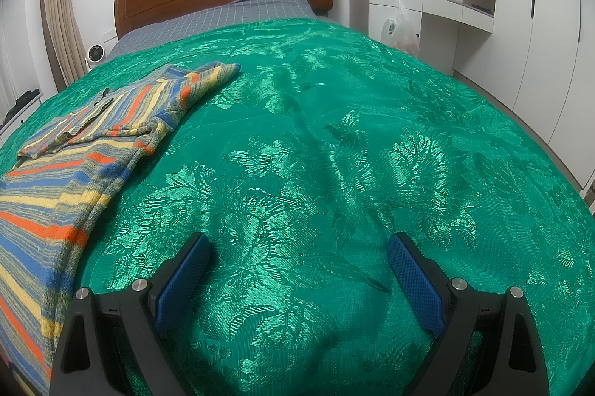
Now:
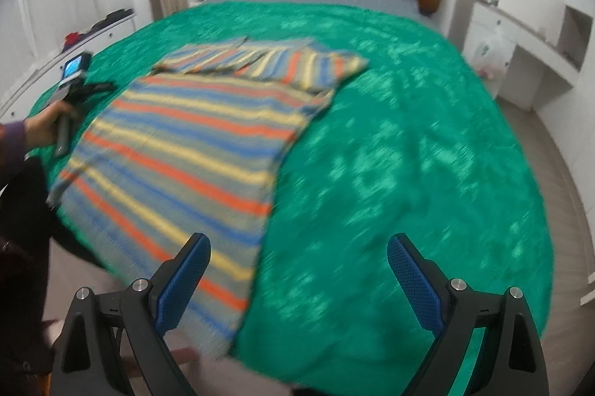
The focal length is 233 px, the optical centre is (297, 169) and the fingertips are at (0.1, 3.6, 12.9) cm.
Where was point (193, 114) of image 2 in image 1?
[21, 214]
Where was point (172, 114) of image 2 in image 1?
[9, 218]
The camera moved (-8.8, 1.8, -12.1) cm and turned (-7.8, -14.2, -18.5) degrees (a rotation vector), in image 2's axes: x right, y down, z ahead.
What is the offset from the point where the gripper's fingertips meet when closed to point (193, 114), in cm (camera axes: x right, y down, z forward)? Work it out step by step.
In image 1: (21, 214)
Lens distortion: too large to triangulate
Estimated depth ≈ 27.1 cm
Right of the camera ≈ -13.3 cm
Down from the camera ≈ -7.0 cm
Offset = (right, down, depth) − fingertips = (-13.3, -7.0, 27.1) − (0.1, 3.6, 12.9) = (-13.4, -10.6, 14.2) cm
Is that point where the fingertips would close? no
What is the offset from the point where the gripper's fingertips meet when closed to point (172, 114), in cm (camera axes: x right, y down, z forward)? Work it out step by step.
In image 1: (9, 218)
Lens distortion: too large to triangulate
Estimated depth ≈ 27.6 cm
Right of the camera ≈ -17.0 cm
Down from the camera ≈ -7.5 cm
Offset = (right, down, depth) − fingertips = (-17.0, -7.5, 27.6) − (0.1, 3.6, 12.9) = (-17.1, -11.1, 14.7) cm
Is that point where the fingertips would close? no
